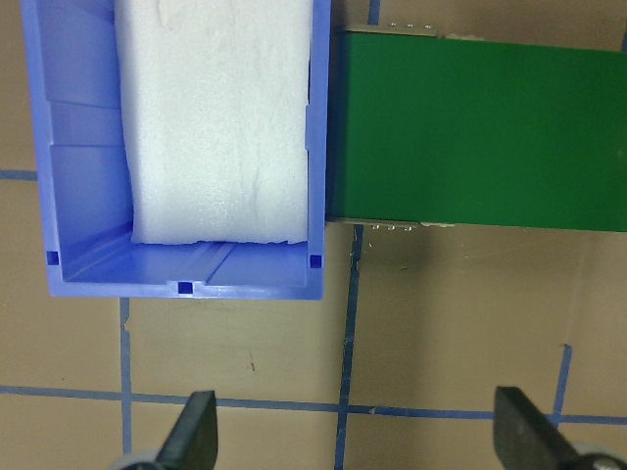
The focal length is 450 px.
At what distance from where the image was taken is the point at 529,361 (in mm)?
499

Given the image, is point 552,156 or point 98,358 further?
point 98,358

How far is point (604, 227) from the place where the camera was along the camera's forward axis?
15.46 inches

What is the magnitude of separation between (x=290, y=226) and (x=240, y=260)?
6.5cm

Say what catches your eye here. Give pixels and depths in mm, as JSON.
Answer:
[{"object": "blue bin", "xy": [59, 197], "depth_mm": 326}]

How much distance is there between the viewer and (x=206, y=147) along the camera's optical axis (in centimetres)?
41.5

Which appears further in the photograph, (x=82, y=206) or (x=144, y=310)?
(x=144, y=310)

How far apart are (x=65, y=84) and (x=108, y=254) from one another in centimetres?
14.1

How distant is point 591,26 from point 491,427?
1.408 ft

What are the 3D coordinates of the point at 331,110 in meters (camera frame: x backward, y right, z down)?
(-0.374, 0.013, -0.104)

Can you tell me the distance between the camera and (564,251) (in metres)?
0.474

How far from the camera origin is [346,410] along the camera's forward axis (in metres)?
0.508

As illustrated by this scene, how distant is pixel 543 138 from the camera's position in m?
0.379

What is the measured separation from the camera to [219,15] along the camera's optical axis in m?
0.394

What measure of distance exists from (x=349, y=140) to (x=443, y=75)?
91 millimetres

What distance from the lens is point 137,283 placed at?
1.098ft

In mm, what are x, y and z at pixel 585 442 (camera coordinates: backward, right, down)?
(-518, 308, 235)

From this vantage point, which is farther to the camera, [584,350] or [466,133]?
[584,350]
